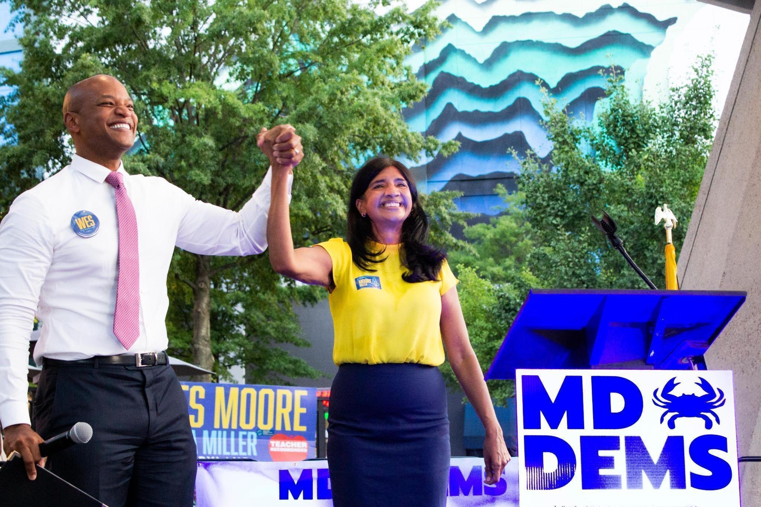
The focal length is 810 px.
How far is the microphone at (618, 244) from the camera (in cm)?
350.2
